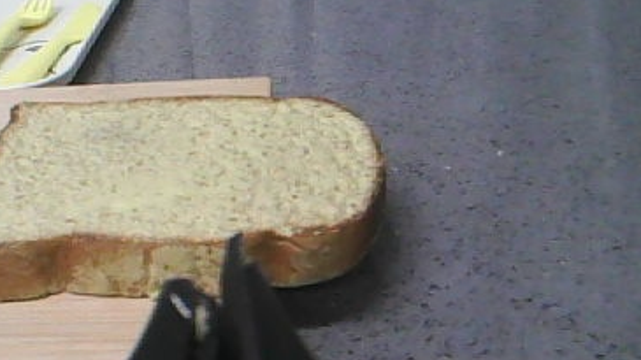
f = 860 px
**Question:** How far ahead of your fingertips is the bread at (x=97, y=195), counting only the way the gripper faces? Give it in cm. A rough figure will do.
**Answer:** 15

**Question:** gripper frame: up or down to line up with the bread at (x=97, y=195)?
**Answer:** down

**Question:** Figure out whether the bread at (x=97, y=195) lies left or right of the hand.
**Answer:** left

